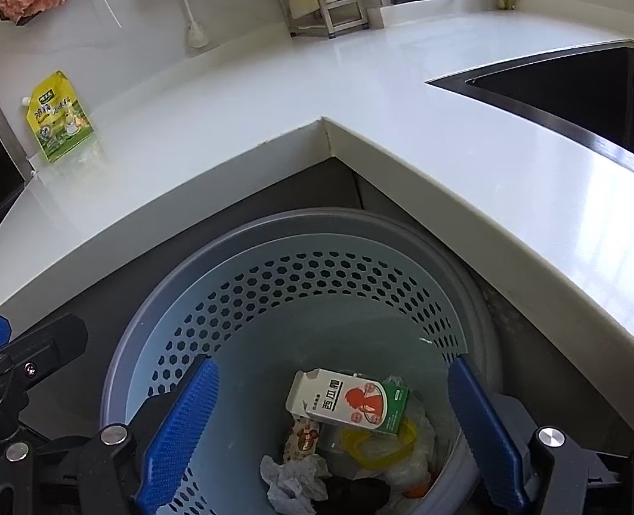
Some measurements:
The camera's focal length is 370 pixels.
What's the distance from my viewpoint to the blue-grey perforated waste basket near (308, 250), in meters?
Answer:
Approx. 0.308 meters.
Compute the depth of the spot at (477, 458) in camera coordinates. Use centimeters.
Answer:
Approx. 8.0 centimeters.
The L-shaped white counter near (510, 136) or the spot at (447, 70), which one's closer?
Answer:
The L-shaped white counter near (510, 136).
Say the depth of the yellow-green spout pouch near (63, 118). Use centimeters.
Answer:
Approx. 61.7 centimeters.
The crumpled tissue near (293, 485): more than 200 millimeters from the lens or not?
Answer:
Yes.
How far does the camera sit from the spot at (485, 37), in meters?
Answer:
Approx. 0.384 meters.
